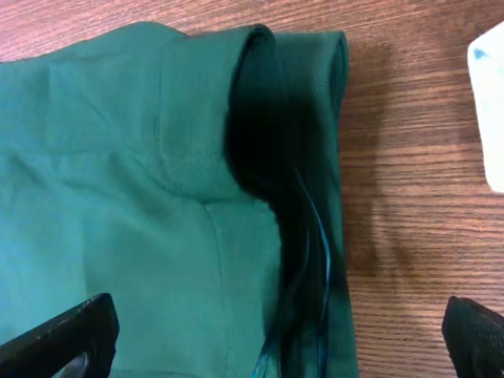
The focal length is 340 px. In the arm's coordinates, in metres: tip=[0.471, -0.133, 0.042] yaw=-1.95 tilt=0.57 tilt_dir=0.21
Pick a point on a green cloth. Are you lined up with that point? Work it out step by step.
Green cloth: pixel (106, 206)
Spot straight below the gripper: (329, 275)
Gap right in the image ~ -0.120 m
Gap up in the image ~ 0.028 m
Image right, in the arm's axes = (cos(yaw), sin(yaw)) = (cos(-1.95), sin(-1.95)) = (-0.370, -0.929)
Image up, in the arm's axes = (-sin(yaw), cos(yaw)) = (0.929, -0.370)
Move = gap right * image right + gap up * image up = -0.120 * (-0.370, -0.929) + 0.028 * (0.929, -0.370) = (0.070, 0.101) m
New position = tip + move = (0.471, -0.133) + (0.070, 0.101) = (0.541, -0.032) m
Distance to move = sqrt(0.070**2 + 0.101**2) = 0.123 m
Lined up (within 0.02 m)? 0.123 >= 0.02, so no
